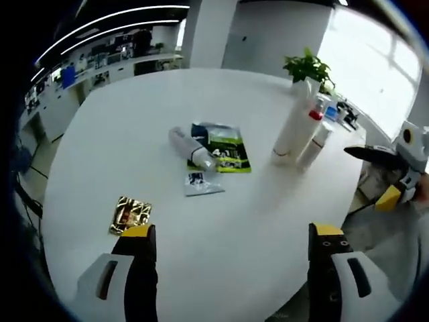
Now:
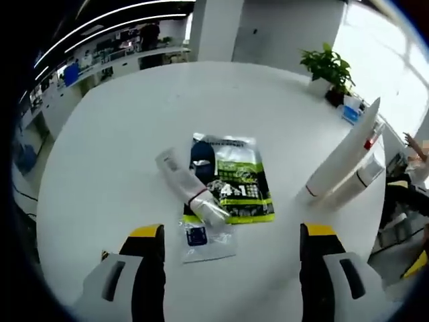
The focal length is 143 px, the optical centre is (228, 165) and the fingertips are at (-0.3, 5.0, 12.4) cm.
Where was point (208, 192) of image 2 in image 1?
[205, 149]
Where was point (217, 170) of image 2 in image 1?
[210, 141]
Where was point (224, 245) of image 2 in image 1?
[215, 184]
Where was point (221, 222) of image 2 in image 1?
[213, 167]
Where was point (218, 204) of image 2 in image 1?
[212, 157]
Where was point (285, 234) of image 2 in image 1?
[260, 181]
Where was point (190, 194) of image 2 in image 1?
[193, 148]
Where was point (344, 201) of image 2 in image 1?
[306, 160]
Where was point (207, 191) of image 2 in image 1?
[204, 148]
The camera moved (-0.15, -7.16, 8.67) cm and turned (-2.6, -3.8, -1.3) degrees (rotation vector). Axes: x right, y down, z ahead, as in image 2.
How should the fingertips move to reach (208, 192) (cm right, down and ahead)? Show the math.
Same point in image 1: (205, 149)
Lens distortion: small
Without the rotation = (205, 149) rotated by (2.6, 3.8, 1.3) degrees = (215, 142)
Parallax in y = 142 - 192 = -50 px
Pixels from centre = 142 - 165 = -23 px
Depth = (focal length * move down - pixels from centre * move ahead) / parallax = (143 * (-7.16) - (-23) * 8.67) / (-50) = (-1023.88 - (-199.41)) / (-50) = -824.47 / (-50) = 16.5 cm
Right of the camera = (x - centre x) * depth / focal length = (208 - 228) * 16.5 / 143 = -2.3 cm
Down from the camera = (y - centre y) * depth / focal length = (192 - 165) * 16.5 / 143 = 3.1 cm
From the fingertips = (right, down, depth) - fingertips = (-2.3, 3.1, 16.5) - (-0.3, 5.0, 12.4) = (-2.0, -1.9, 4.1) cm
Between the fingers? no
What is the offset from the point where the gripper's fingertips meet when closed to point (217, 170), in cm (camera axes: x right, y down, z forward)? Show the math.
Same point in image 1: (210, 141)
Lens distortion: small
Without the rotation = (210, 141) rotated by (2.6, 3.8, 1.3) degrees = (220, 134)
Parallax in y = 134 - 170 = -36 px
Pixels from centre = 134 - 165 = -31 px
Depth = (focal length * move down - pixels from centre * move ahead) / parallax = (143 * (-7.16) - (-31) * 8.67) / (-36) = (-1023.88 - (-268.77)) / (-36) = -755.11 / (-36) = 21.0 cm
Right of the camera = (x - centre x) * depth / focal length = (217 - 228) * 21.0 / 143 = -1.6 cm
Down from the camera = (y - centre y) * depth / focal length = (170 - 165) * 21.0 / 143 = 0.7 cm
From the fingertips = (right, down, depth) - fingertips = (-1.6, 0.7, 21.0) - (-0.3, 5.0, 12.4) = (-1.3, -4.3, 8.6) cm
Between the fingers? no
